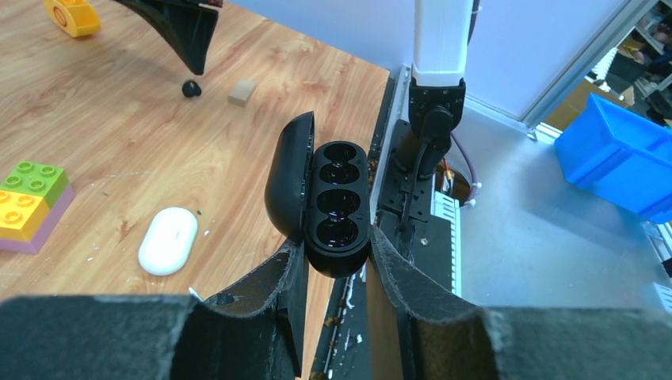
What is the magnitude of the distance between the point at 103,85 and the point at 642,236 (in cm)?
86.8

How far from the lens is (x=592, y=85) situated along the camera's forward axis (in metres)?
1.572

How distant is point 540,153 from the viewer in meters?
0.671

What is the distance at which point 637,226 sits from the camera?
613 mm

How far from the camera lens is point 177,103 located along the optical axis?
1.436 feet

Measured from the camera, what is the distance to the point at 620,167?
57.1 centimetres

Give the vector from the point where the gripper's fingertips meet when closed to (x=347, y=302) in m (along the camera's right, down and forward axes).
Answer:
(0.007, 0.091, 0.192)

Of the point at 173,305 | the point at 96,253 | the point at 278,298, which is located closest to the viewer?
the point at 173,305

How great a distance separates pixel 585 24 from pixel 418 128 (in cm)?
42.3

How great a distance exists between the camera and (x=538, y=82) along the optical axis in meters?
0.672

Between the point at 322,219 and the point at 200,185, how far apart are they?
11.45 inches

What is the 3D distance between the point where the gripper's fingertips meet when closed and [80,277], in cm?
25.4

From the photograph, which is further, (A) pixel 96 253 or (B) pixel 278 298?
(A) pixel 96 253

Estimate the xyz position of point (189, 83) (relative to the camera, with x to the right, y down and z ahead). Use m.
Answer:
(-0.199, -0.143, 0.444)

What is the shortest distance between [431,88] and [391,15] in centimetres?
35.2

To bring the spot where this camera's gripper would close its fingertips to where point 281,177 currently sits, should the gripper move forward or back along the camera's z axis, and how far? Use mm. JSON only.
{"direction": "back", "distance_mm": 35}

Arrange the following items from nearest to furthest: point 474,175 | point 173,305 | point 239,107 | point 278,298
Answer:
point 173,305
point 278,298
point 239,107
point 474,175

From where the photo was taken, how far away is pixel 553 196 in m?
0.588

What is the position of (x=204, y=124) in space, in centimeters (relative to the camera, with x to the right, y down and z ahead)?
(-17.3, -8.6, 42.9)

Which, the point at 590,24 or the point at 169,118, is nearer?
the point at 169,118

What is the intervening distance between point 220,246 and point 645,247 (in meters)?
0.684

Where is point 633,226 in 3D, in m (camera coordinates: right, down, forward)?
(0.524, 0.061, 0.609)

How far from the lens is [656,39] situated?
3.886m

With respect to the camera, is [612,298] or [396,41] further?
[396,41]

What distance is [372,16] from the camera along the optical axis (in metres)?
0.660

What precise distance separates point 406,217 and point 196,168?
254mm

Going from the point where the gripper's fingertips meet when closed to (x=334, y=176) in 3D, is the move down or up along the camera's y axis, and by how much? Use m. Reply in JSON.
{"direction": "up", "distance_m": 0.024}
